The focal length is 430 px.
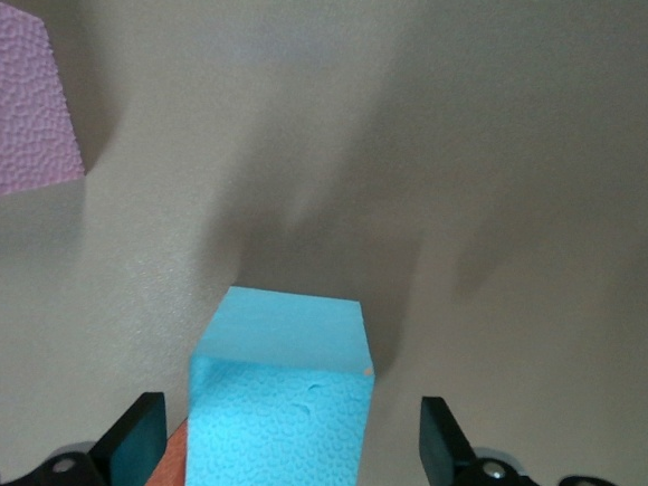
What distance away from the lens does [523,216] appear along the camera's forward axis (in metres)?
0.19

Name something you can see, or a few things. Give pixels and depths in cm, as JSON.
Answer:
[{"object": "light blue foam cube", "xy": [277, 412], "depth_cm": 13.9}]

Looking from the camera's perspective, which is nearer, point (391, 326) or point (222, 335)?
point (222, 335)

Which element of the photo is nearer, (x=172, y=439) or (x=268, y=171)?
(x=268, y=171)

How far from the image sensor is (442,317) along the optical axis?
19.8 centimetres

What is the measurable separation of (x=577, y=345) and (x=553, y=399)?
0.03m

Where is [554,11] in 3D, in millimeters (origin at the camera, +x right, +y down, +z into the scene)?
(88, -88, 167)

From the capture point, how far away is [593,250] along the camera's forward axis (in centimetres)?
19.0

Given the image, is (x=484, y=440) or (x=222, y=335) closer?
(x=222, y=335)

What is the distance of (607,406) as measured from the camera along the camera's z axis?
0.690 feet

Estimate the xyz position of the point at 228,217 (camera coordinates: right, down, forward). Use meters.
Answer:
(-0.041, -0.011, 0.185)

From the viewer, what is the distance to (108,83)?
0.562 ft

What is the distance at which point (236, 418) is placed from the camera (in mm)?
139

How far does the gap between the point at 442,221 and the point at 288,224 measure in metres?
0.07

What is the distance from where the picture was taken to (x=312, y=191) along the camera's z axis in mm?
183

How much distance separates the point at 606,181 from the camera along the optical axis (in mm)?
183

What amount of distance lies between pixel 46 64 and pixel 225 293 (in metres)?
0.11
